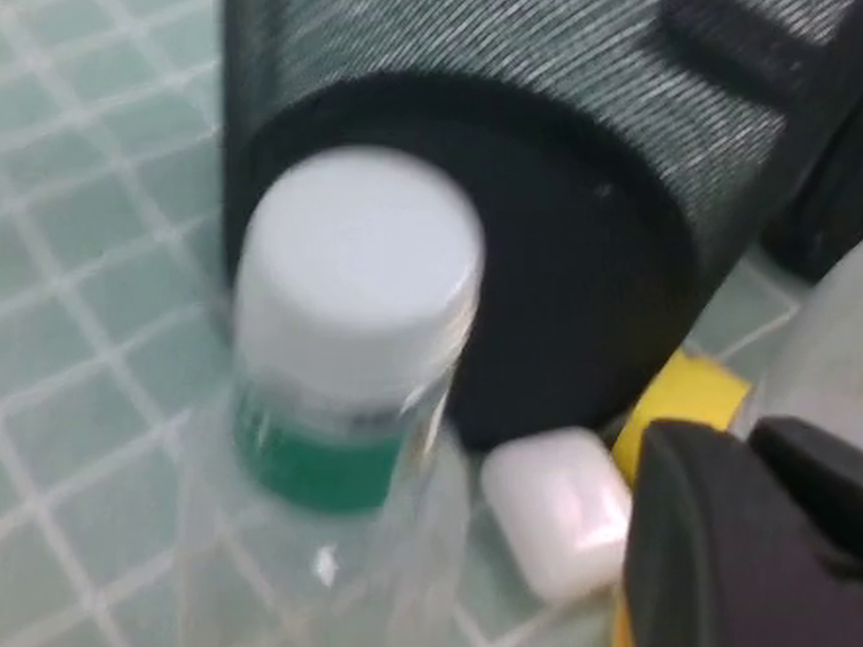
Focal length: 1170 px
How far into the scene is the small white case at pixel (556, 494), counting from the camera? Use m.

Looks like 0.373 m.

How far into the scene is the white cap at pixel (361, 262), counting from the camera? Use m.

Looks like 0.197 m.

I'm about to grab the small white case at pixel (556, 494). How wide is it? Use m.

About 0.041 m across.

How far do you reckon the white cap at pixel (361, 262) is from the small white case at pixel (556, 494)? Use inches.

I get 8.1 in.

